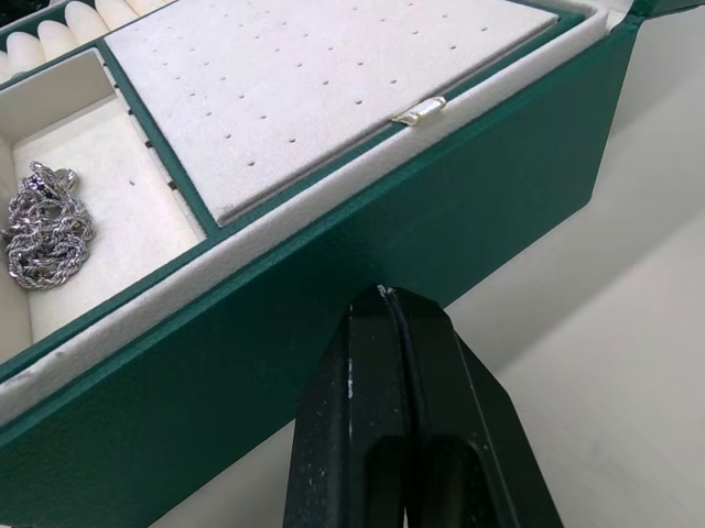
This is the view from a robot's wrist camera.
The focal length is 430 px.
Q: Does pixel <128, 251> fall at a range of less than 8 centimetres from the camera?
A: No
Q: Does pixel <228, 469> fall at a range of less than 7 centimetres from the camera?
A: No
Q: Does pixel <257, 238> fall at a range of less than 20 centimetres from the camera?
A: Yes
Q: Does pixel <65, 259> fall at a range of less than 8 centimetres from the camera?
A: No
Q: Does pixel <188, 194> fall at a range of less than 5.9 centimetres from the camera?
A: No
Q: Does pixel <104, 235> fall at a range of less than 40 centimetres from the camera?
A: Yes
